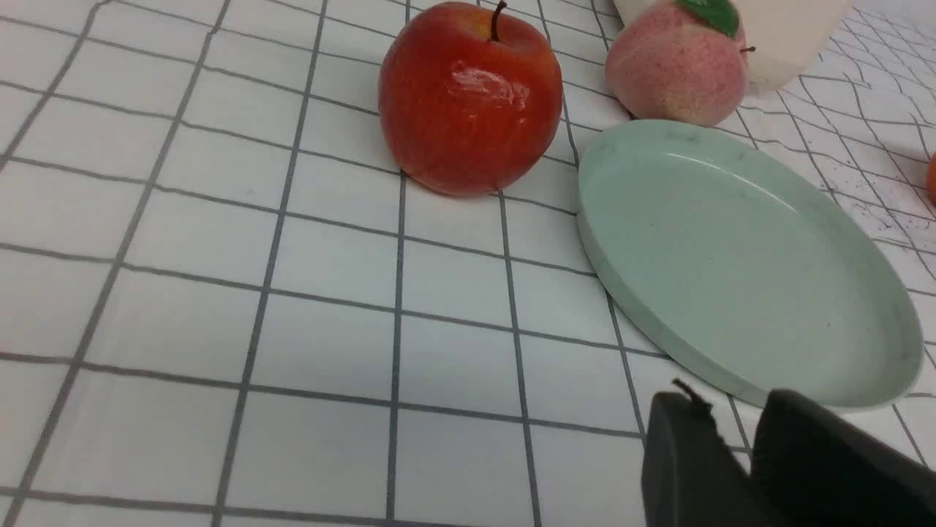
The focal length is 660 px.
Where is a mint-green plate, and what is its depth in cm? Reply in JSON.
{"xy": [731, 241], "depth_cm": 34.8}
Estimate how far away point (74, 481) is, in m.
0.17
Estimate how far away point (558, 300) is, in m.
0.28
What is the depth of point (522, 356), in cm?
25.3
